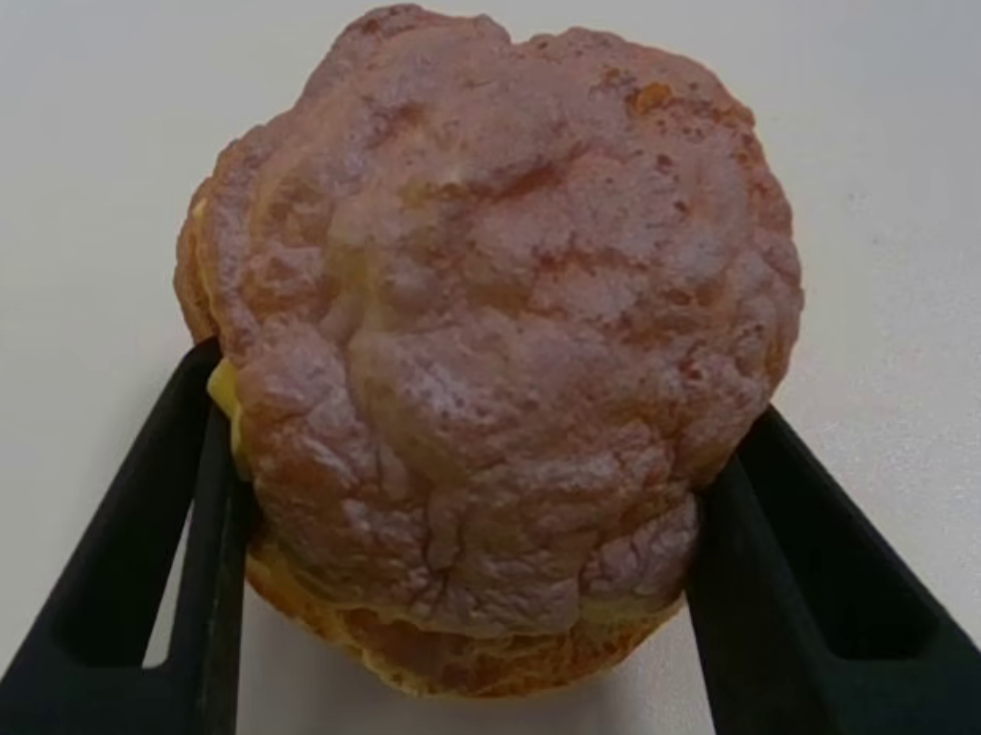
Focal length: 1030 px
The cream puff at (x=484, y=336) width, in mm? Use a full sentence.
The estimated width of the cream puff at (x=484, y=336) is 66 mm.
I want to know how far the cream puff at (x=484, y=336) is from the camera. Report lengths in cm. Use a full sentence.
The cream puff at (x=484, y=336) sits 9.7 cm from the camera.
